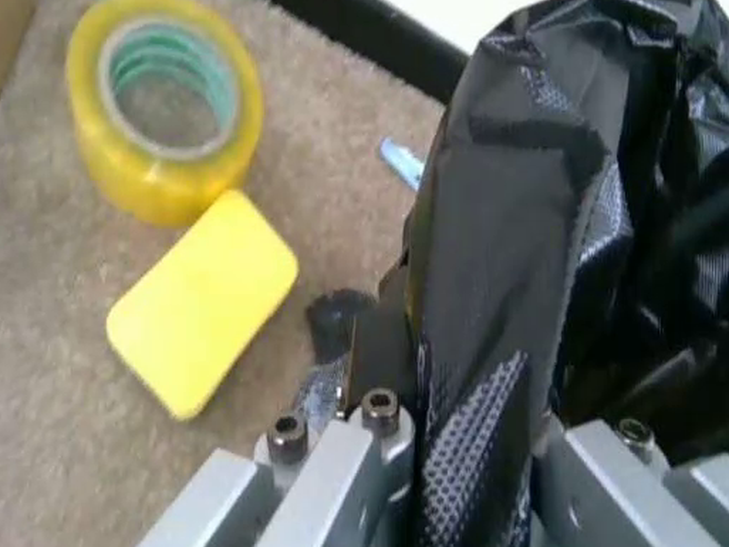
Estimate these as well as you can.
Who's farther from the camera here, the tape roll at x=165, y=104 or pixel x=94, y=466?
the tape roll at x=165, y=104
Ranking pixel x=523, y=264 and the yellow sponge at x=203, y=304 by distance from the camera, which comes out farther?
the yellow sponge at x=203, y=304
Depth reading at pixel x=71, y=199, in cm?
~31.6 cm
